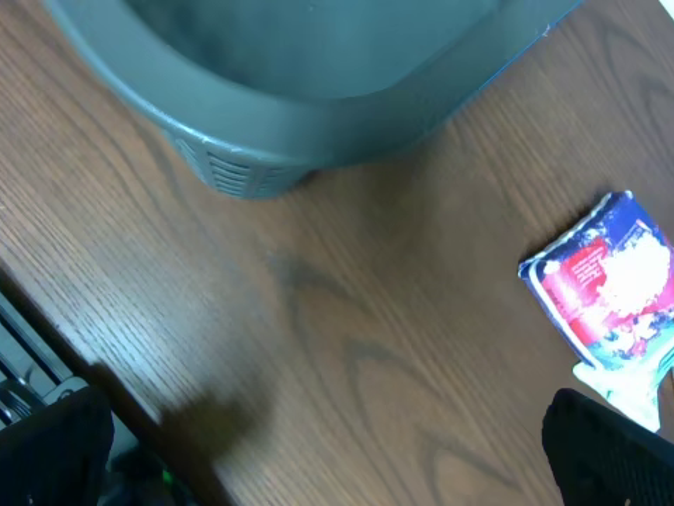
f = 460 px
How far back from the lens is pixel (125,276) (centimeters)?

37 centimeters

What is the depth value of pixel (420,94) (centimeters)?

15 centimeters

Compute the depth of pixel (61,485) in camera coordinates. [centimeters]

8 centimeters

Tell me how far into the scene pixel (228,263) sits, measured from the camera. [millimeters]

389 millimeters

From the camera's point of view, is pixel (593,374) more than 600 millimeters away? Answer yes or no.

no

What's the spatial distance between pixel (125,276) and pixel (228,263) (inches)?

3 inches

